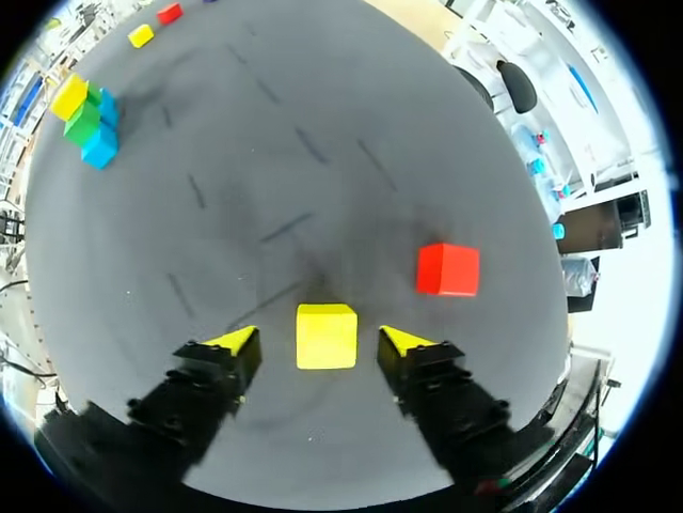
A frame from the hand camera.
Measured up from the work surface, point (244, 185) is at 0 millimeters.
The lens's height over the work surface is 139 millimeters.
